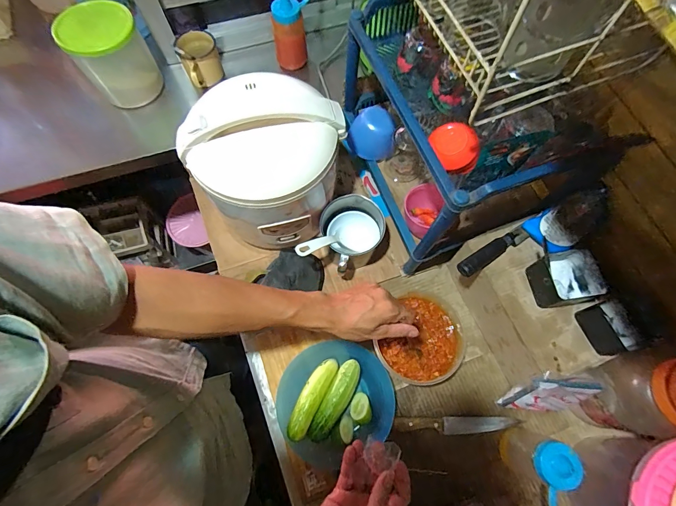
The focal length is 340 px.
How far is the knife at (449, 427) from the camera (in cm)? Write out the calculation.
Opposite edges: (393, 425), (516, 425)
True span parallel to the image plane ≈ 21.6 cm
Apparent span = 516 − 393 = 123 px
Depth = focal length × true span / apparent span = 340 × 21.6 / 123 = 59.7 cm
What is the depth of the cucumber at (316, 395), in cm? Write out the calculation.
Opposite edges: (331, 358), (290, 440)
True span parallel to the image plane ≈ 15.8 cm
Apparent span = √((331 − 290)² + (440 − 358)²) = 92 px
Depth = focal length × true span / apparent span = 340 × 15.8 / 92 = 58.4 cm
